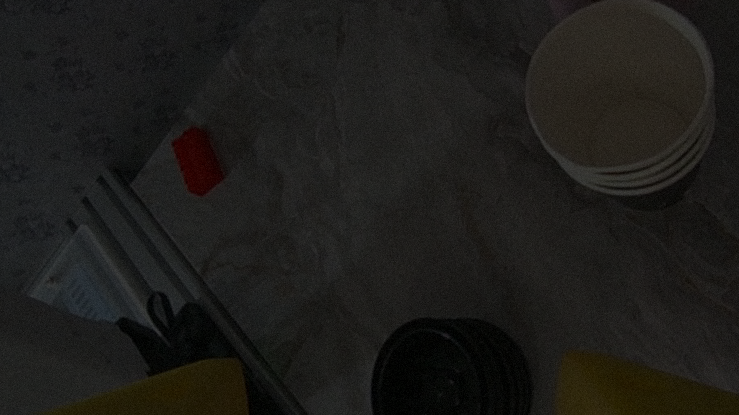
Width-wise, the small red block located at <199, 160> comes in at 1.6 inches.
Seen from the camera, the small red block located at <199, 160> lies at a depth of 24.2 inches.
